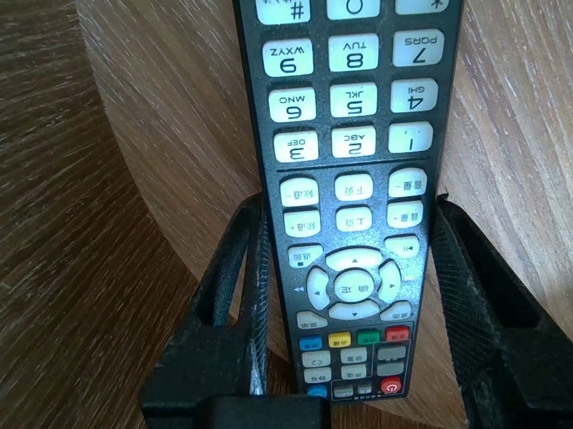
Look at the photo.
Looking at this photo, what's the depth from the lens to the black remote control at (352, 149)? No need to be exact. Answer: 0.09 m
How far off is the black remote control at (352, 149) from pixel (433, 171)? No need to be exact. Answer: 0.02 m
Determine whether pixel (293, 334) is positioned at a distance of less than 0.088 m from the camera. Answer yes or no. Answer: no
